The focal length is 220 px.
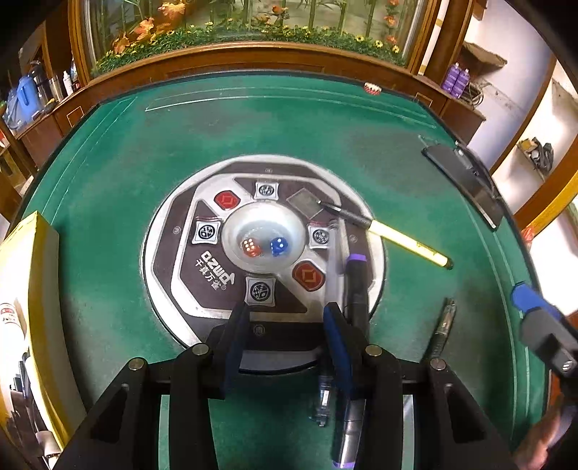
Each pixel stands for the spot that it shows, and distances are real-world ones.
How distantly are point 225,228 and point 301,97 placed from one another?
0.278 metres

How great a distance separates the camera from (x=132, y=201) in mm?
172

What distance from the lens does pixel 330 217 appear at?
180 millimetres

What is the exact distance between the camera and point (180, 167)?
196 millimetres

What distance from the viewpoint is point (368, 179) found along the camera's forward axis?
0.212 m

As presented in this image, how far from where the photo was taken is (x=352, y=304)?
13.4cm

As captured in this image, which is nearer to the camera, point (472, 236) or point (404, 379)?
point (404, 379)

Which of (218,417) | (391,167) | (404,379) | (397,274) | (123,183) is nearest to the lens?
(404,379)

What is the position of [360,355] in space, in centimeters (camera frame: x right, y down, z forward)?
(2.9, 4.1, 7.5)

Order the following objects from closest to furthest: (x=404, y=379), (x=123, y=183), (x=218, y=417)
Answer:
(x=404, y=379), (x=218, y=417), (x=123, y=183)

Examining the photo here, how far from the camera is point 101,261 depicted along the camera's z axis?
140mm

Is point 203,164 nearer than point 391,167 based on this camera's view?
Yes

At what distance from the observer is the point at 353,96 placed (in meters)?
0.332

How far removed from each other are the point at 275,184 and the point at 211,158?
0.077 metres

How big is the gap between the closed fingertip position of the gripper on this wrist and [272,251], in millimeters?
46

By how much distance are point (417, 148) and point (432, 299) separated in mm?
237

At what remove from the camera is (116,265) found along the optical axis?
0.463ft

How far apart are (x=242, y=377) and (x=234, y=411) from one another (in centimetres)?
2.4

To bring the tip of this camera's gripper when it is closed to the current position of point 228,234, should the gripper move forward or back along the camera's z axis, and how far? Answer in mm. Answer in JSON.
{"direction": "forward", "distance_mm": 34}

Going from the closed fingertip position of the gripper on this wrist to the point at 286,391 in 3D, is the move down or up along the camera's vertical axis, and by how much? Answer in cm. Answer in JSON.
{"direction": "down", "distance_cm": 5.2}

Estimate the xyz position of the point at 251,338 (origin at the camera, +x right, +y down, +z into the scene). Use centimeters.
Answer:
(-2.1, 5.6, 12.9)

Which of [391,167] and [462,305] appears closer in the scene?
[462,305]

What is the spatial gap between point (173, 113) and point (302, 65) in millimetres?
903

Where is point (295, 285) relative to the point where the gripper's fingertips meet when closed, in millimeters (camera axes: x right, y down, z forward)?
(7, -11, 19)

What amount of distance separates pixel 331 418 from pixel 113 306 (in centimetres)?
17.1

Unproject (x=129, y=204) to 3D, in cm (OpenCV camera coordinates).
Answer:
(-14.9, -4.2, 17.0)

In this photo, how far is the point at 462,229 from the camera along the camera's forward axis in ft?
0.649
